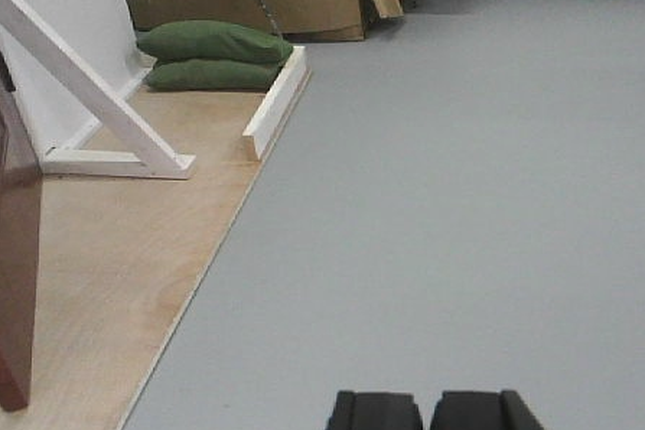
width of the green sack at (185, 39) in scene = 12 cm
the green sack at (185, 39) long side = 48 cm
